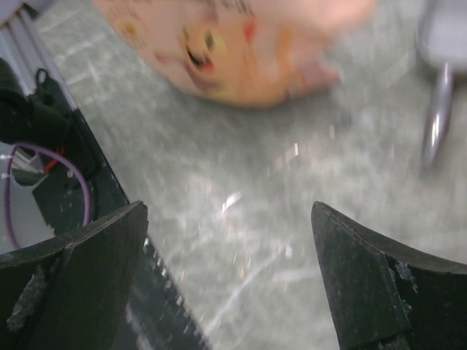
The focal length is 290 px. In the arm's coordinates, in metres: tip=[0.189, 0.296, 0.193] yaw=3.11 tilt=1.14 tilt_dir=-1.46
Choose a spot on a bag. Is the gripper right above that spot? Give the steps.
Bag: pixel (237, 52)
Where the gripper would land: (286, 228)
Error right in the picture ~ -0.015 m
Error up in the picture ~ 0.141 m
Picture right, in the arm's axes = (cos(yaw), sin(yaw)) = (cos(3.11), sin(3.11)) = (-1.000, 0.032)
Picture up, in the arm's axes = (-sin(yaw), cos(yaw)) = (-0.032, -1.000)
Move = error right * picture right + error up * picture up = -0.015 * (-1.000, 0.032) + 0.141 * (-0.032, -1.000) = (0.010, -0.141) m
Goal = tip + move = (0.189, 0.296) + (0.010, -0.141) = (0.199, 0.155) m
Distance to move = sqrt(0.010**2 + (-0.141)**2) = 0.141 m
Lined up (within 0.02 m)? 0.141 >= 0.02, so no
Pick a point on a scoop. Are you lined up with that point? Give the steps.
Scoop: pixel (441, 28)
Where the gripper would land: (286, 228)
Error right in the picture ~ 0.181 m
Error up in the picture ~ 0.214 m
Picture right, in the arm's axes = (cos(yaw), sin(yaw)) = (cos(3.11), sin(3.11)) = (-1.000, 0.032)
Picture up, in the arm's axes = (-sin(yaw), cos(yaw)) = (-0.032, -1.000)
Move = error right * picture right + error up * picture up = 0.181 * (-1.000, 0.032) + 0.214 * (-0.032, -1.000) = (-0.188, -0.208) m
Goal = tip + move = (0.189, 0.296) + (-0.188, -0.208) = (0.001, 0.088) m
Distance to move = sqrt((-0.188)**2 + (-0.208)**2) = 0.280 m
Lined up (within 0.02 m)? 0.280 >= 0.02, so no
